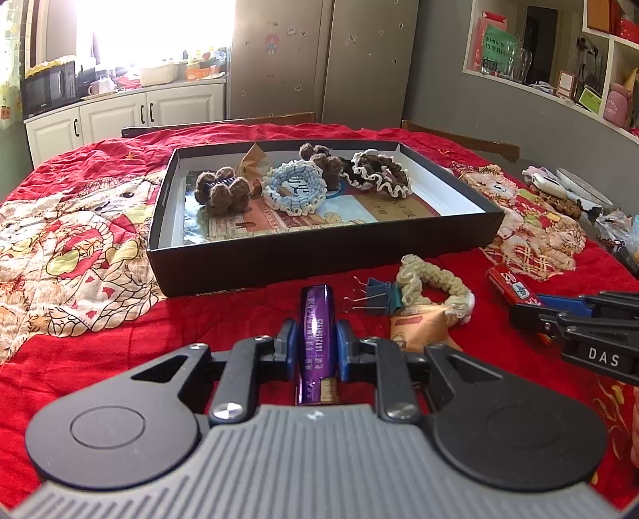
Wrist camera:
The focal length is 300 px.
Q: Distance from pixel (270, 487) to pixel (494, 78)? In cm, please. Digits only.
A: 138.7
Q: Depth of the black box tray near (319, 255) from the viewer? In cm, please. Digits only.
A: 20.8
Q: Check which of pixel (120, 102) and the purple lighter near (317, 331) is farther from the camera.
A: pixel (120, 102)
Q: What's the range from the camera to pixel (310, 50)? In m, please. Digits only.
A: 1.128
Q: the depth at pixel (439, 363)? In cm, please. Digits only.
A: 8.1
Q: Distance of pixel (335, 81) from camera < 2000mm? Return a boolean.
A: True
